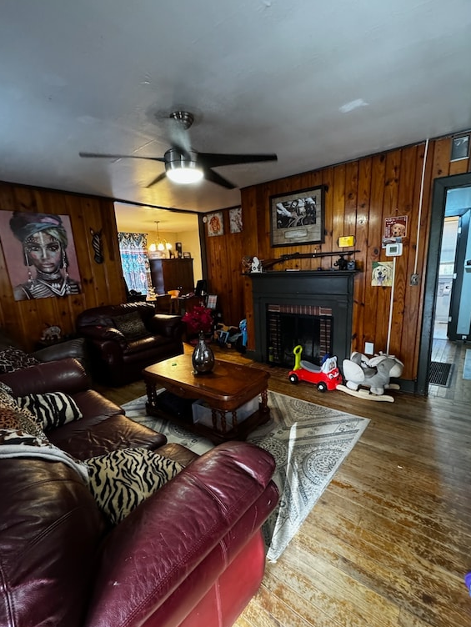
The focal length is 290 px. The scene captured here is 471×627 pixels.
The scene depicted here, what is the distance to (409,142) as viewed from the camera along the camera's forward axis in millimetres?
2651

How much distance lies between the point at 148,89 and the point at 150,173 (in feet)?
4.93

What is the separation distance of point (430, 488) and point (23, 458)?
206 cm

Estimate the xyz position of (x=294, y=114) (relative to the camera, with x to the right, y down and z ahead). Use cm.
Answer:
(42, -138, 209)

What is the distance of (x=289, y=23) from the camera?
133cm

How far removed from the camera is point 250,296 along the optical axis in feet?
13.8

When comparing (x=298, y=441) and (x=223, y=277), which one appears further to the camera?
(x=223, y=277)

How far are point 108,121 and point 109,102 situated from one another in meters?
0.26

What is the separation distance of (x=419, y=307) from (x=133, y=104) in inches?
113

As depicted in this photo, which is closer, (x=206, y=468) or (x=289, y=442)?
(x=206, y=468)

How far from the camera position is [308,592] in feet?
3.83

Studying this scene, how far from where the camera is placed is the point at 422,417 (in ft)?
7.93

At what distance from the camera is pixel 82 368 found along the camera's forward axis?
2.24 m

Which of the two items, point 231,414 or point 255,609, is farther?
point 231,414

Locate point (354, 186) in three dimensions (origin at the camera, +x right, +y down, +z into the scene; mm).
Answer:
(1256, -1321, 3072)

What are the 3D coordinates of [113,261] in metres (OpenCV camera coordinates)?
(-1.77, -0.74, 4.35)

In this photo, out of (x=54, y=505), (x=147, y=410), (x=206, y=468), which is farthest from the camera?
(x=147, y=410)

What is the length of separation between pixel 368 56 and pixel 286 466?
2.41 m

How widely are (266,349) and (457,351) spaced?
2.77 metres

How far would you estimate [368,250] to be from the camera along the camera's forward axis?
306cm

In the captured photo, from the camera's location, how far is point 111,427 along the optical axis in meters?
1.73

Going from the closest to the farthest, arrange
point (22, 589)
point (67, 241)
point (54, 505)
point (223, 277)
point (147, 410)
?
point (22, 589), point (54, 505), point (147, 410), point (67, 241), point (223, 277)

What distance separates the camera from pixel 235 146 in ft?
8.51
